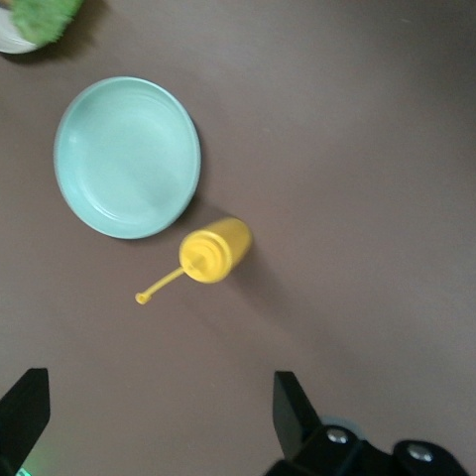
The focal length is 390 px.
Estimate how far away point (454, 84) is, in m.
0.384
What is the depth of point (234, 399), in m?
0.511
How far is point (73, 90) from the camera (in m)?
0.516
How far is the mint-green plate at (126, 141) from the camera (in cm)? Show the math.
Physical span ≈ 19.7 cm
Edge pixels: (127, 77), (127, 238)
Apparent span = 238 - 77 = 161 px
Distance = focal length · physical span / apparent span = 390 · 19.7 / 161 = 47.7 cm
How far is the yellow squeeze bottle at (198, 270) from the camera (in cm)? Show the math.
Physical span ≈ 4.1 cm
Edge pixels: (179, 251), (211, 283)
Apparent span = √((211 - 179)² + (283 - 251)²) = 45 px
Distance = focal length · physical span / apparent span = 390 · 4.1 / 45 = 35.5 cm
